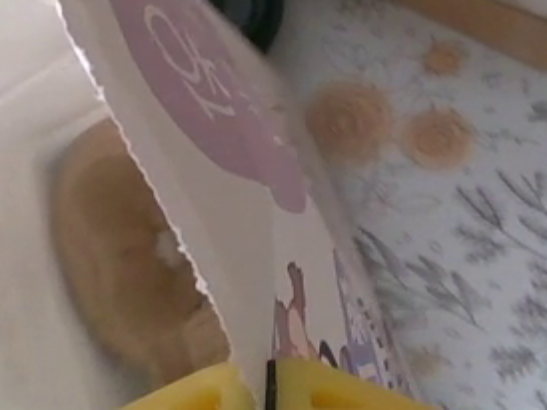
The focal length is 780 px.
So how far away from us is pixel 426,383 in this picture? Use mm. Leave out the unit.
348
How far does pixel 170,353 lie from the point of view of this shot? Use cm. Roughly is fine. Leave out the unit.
30
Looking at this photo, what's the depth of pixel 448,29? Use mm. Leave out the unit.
364
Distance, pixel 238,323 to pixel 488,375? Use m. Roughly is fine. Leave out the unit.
0.28
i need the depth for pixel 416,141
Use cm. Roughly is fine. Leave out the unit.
36
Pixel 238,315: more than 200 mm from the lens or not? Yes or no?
no
